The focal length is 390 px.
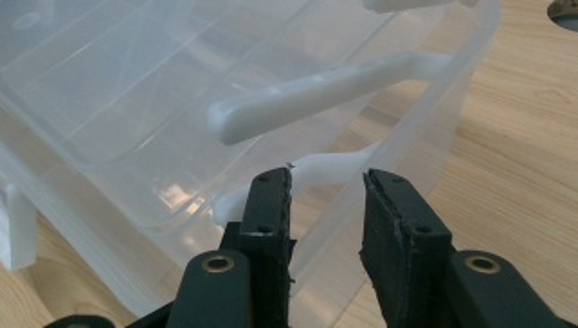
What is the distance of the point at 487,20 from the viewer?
160 millimetres

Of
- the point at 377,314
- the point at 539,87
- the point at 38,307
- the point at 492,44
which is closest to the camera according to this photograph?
the point at 377,314

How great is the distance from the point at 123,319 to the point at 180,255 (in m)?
0.04

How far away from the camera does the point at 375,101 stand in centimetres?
27.7

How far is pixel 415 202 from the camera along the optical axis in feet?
0.28

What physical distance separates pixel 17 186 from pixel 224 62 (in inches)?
7.51

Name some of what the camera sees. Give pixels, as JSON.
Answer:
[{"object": "box", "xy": [337, 172]}]

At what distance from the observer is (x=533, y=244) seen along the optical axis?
198 mm

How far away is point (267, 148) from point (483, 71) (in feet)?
0.54

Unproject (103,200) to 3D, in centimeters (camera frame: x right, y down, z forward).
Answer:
(-12.4, 2.5, 26.3)

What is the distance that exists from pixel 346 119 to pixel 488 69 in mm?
111

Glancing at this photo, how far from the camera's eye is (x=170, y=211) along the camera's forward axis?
0.823 ft

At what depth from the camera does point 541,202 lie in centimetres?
21.1

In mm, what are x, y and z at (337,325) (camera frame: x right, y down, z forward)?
(24, 80, 190)

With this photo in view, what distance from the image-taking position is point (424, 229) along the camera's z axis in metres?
0.07

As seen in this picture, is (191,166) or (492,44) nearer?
(191,166)

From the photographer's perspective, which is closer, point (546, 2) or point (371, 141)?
point (371, 141)

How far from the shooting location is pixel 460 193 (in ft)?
0.73
